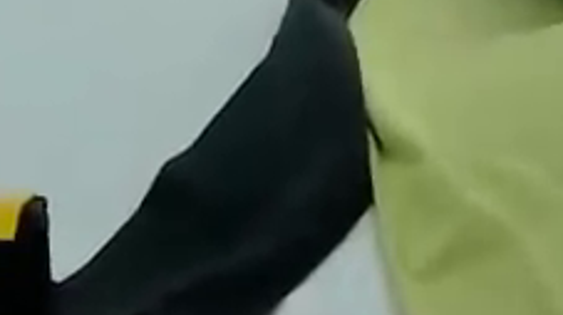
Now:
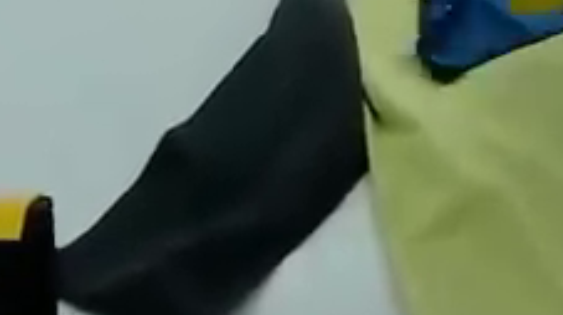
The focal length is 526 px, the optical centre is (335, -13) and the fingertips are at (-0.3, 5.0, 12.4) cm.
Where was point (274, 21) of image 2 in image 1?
[274, 46]
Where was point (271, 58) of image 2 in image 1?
[272, 85]
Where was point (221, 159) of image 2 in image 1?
[222, 191]
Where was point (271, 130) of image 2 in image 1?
[273, 161]
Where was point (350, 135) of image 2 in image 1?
[354, 166]
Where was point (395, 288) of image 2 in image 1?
out of view
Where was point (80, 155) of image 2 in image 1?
[81, 169]
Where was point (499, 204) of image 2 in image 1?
[506, 236]
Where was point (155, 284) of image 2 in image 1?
out of view
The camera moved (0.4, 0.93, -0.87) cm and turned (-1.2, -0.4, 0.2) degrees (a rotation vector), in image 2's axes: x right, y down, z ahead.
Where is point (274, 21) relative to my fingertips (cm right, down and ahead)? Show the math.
Same point in image 1: (274, 46)
Lens distortion: small
With the camera's turn undone = (274, 46) rotated by (1.2, 0.4, -0.2) degrees = (278, 35)
Shift in y = 35 − 21 = 14 px
Pixels from centre = 35 − (-13) = 48 px
Depth = (focal length × move down − pixels from centre × move ahead) ÷ shift = (526 × 0.93 − 48 × (-0.87)) ÷ 14 = (489.18 − (-41.76)) ÷ 14 = 530.94 ÷ 14 = 37.9 cm
Right of the camera = (x − centre x) × depth ÷ focal length = (274 − 335) × 37.9 ÷ 526 = -4.4 cm
Down from the camera = (y − centre y) × depth ÷ focal length = (21 − (-13)) × 37.9 ÷ 526 = 2.4 cm
Offset = (right, down, depth) − fingertips = (-4.4, 2.4, 37.9) − (-0.3, 5.0, 12.4) = (-4.1, -2.6, 25.5) cm
If I closed now, would that point be between the fingertips? no
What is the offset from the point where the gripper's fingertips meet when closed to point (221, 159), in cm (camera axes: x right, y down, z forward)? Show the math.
Same point in image 1: (222, 191)
Lens distortion: too large to triangulate
Depth by eye ≈ 27.4 cm
Right of the camera ≈ -6.2 cm
Down from the camera ≈ 9.5 cm
Offset = (right, down, depth) − fingertips = (-6.2, 9.5, 27.4) − (-0.3, 5.0, 12.4) = (-5.9, 4.5, 15.0) cm
If I closed now, would that point be between the fingertips? no
